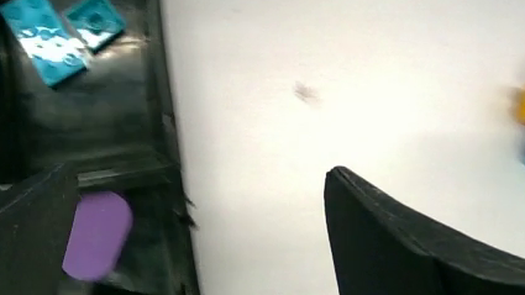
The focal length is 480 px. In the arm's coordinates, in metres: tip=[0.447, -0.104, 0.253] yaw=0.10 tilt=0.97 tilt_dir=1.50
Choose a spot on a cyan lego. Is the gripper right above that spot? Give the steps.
Cyan lego: at (29, 14)
Going straight down, the gripper lands at: (146, 164)
Gap right in the image: about -0.078 m
Gap up in the image: about 0.104 m
Image right, in the arm's axes = (cos(yaw), sin(yaw)) = (cos(0.10), sin(0.10)) = (0.995, 0.100)
Image up, in the arm's axes = (-sin(yaw), cos(yaw)) = (-0.100, 0.995)
Move = gap right * image right + gap up * image up = -0.078 * (0.995, 0.100) + 0.104 * (-0.100, 0.995) = (-0.088, 0.096) m
Target = tip + move = (0.447, -0.104) + (-0.088, 0.096) = (0.359, -0.008) m
Distance to move = sqrt((-0.088)^2 + 0.096^2) = 0.130 m
Lined up (within 0.02 m)? 0.130 >= 0.02, so no
